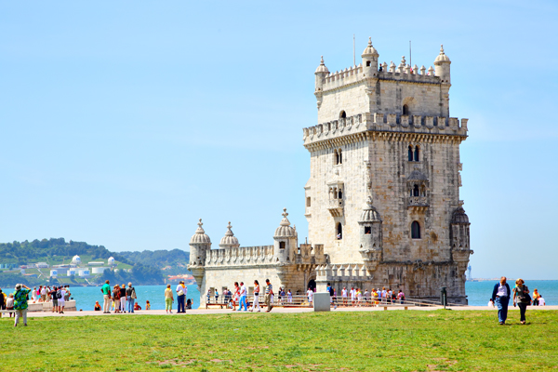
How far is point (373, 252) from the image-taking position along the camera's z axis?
7044 centimetres

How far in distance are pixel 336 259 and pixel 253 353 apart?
42.3m

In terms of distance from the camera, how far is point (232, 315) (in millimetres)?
47562

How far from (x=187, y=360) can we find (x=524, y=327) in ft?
49.9

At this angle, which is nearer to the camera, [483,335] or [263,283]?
[483,335]

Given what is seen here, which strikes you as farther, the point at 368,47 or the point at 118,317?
the point at 368,47

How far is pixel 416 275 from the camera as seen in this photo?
72.6 m

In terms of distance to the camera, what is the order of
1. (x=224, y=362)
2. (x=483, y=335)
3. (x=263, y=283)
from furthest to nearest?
(x=263, y=283) → (x=483, y=335) → (x=224, y=362)

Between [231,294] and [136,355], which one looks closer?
[136,355]

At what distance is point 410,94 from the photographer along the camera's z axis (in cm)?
7469

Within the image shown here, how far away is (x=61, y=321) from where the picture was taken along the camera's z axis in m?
44.4

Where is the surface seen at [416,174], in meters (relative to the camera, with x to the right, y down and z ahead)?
(11.22, -0.95, 73.06)

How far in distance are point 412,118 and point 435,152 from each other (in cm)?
357

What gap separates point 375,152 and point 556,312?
31514 millimetres

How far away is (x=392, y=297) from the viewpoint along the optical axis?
69438 millimetres

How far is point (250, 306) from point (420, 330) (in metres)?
26.6

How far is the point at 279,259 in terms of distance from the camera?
2938 inches

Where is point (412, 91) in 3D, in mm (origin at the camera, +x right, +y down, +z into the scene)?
(11164, -7896, 74750)

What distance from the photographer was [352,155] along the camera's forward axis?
73.8 m

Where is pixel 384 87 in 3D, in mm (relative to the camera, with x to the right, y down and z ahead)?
(8690, -8077, 73562)

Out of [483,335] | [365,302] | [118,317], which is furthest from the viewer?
[365,302]

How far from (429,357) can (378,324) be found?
387 inches

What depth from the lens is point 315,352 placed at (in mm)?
33000
